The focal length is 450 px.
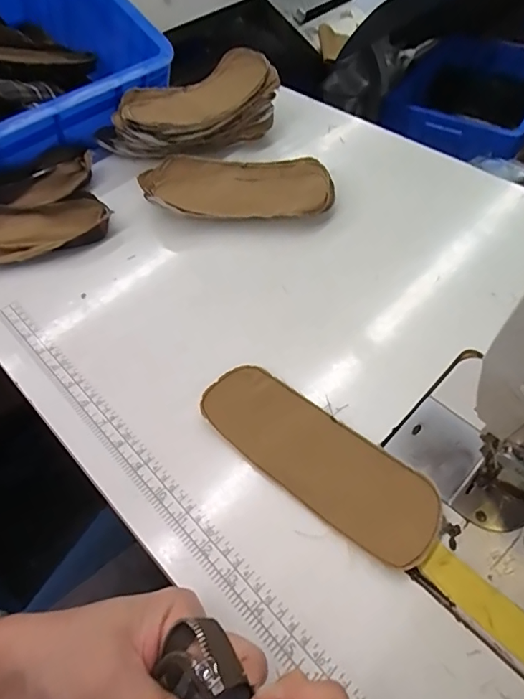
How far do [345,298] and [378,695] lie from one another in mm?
315

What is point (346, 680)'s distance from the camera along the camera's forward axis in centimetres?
26.0

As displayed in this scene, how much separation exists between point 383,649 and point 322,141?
0.548 meters

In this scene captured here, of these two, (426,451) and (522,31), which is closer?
(426,451)

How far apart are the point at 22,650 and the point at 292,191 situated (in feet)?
1.460

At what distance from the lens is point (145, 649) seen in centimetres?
22.4

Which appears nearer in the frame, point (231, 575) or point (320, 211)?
point (231, 575)

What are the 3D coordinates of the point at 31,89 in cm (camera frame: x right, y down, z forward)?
(-30.7, -34.5, 58.3)

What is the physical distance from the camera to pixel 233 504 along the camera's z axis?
319mm

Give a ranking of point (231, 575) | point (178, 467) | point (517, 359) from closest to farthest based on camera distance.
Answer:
point (517, 359)
point (231, 575)
point (178, 467)

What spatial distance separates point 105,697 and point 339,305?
1.141ft

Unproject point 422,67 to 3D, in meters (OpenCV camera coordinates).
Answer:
(0.458, -0.803, 1.262)

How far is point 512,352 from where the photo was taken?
18.9cm

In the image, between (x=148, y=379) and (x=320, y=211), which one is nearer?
(x=148, y=379)

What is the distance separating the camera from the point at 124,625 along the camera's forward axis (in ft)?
0.750

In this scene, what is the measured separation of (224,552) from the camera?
30.3 cm

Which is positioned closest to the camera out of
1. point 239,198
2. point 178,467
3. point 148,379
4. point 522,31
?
point 178,467

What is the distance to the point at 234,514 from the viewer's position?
12.42 inches

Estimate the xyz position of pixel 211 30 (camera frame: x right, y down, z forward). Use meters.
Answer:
(-0.106, -0.664, 0.915)

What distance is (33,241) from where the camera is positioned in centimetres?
46.6

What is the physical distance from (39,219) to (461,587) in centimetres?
51.4

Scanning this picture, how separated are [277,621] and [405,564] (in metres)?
0.088

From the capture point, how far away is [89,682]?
8.16 inches
